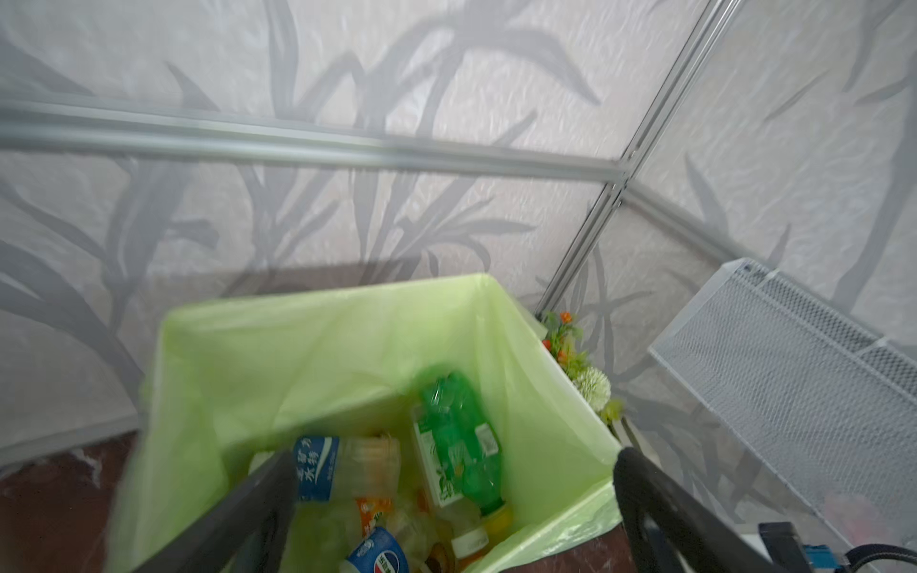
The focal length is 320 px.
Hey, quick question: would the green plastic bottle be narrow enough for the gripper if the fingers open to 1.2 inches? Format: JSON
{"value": false}

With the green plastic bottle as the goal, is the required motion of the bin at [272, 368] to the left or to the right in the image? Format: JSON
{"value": "right"}

